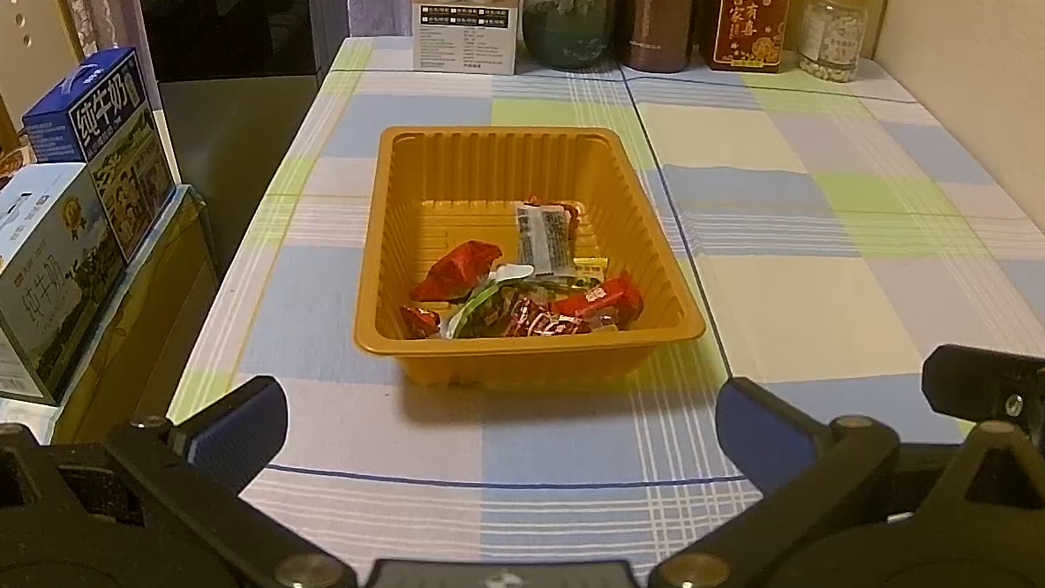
If the image were flipped vertically, which would be further left, the red snack packet at (468, 263) or the small jar at (836, 8)?

The red snack packet.

From the camera's view, which side of the red snack packet at (468, 263) faces away from the small jar at (836, 8), left or right, so a sideways reach there won't hit the small jar at (836, 8)?

Left.

